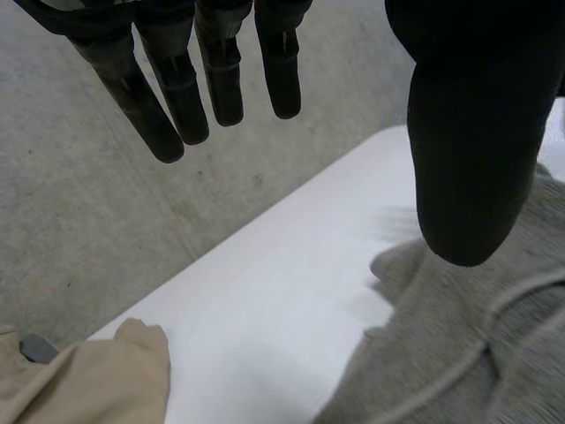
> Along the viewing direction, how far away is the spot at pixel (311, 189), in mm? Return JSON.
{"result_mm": 802}
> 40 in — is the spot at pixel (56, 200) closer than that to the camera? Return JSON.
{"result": true}
